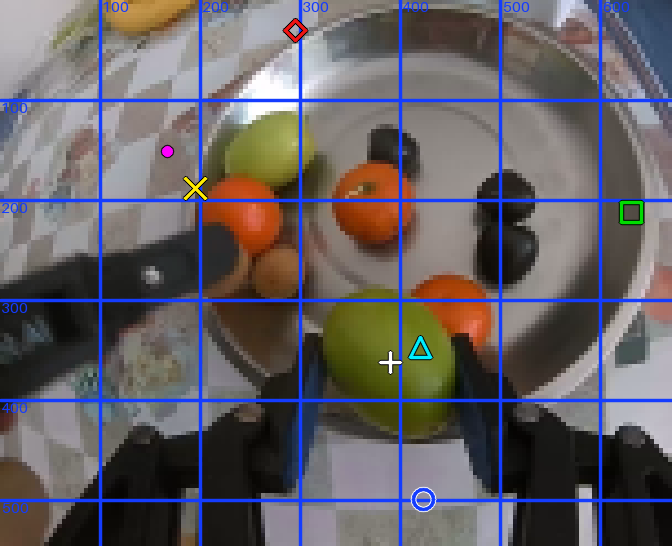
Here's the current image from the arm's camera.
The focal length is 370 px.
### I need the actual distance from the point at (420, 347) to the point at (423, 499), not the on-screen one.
10.2 centimeters

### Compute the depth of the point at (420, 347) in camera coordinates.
9.2 centimeters

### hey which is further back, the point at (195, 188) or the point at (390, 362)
the point at (195, 188)

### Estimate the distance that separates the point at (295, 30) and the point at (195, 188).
16.0 centimeters

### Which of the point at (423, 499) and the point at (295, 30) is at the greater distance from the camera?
the point at (295, 30)

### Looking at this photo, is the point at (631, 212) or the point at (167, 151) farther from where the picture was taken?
the point at (167, 151)

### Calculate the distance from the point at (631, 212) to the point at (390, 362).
13.0 centimeters

